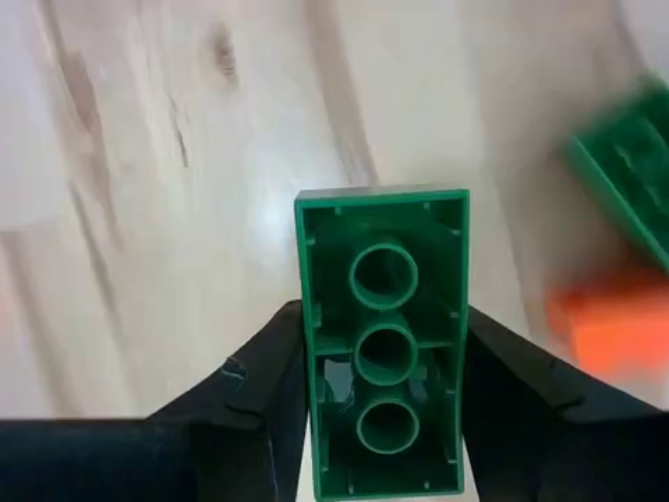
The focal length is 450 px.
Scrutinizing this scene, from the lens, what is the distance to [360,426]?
0.300 ft

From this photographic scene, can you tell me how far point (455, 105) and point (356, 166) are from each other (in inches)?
1.86

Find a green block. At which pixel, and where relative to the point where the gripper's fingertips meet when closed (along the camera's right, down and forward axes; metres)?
(382, 321), offset (-0.003, -0.004, -0.020)

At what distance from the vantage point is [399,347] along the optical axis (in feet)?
0.308

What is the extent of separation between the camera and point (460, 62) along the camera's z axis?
0.592 ft

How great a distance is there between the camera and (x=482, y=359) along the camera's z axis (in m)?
0.080

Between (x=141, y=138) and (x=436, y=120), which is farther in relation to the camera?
(x=141, y=138)

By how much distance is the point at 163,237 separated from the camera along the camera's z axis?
0.697ft

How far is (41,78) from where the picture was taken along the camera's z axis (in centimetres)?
21.3

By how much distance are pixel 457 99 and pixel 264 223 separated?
0.097m

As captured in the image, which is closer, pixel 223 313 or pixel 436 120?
pixel 436 120

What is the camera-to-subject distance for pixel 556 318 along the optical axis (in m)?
0.173

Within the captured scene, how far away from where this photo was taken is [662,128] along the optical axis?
15.1cm

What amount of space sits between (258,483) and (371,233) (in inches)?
2.12

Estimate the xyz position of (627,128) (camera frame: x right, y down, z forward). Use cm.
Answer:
(10.2, -4.2, 15.4)

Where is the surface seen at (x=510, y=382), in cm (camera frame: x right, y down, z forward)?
(2.8, 2.1, 7.1)

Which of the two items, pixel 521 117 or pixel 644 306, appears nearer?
pixel 644 306

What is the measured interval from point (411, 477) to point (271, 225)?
0.427ft
